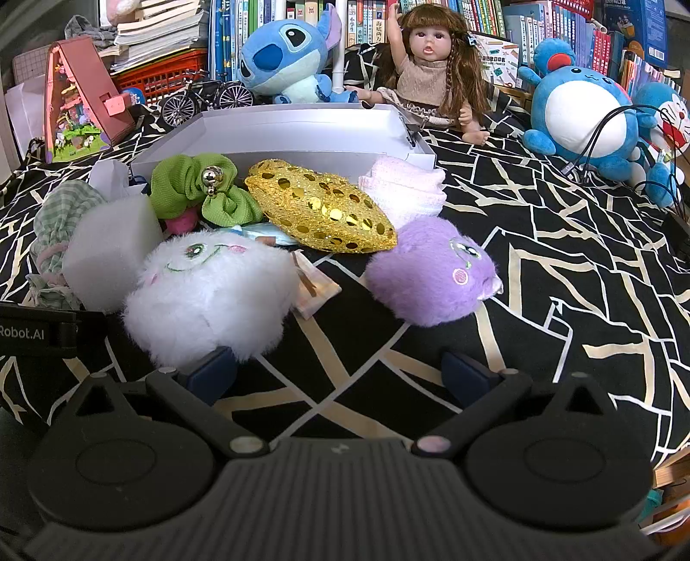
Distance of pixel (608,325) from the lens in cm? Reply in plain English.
The distance from the camera to pixel (608,325) is 16.4cm.
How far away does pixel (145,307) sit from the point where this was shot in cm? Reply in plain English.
Looking through the camera, pixel (145,307) is about 13.3cm away.
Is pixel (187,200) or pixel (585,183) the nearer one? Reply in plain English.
In the depth comparison of pixel (187,200) and pixel (585,183), the closer one is pixel (187,200).
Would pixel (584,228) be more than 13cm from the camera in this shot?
Yep
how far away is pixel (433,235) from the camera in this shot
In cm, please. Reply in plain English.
In this image, the depth of pixel (433,235) is roughly 17.6cm.
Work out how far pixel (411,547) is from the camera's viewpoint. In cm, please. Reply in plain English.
The z-distance from the camera to pixel (411,547) is 3.2cm.
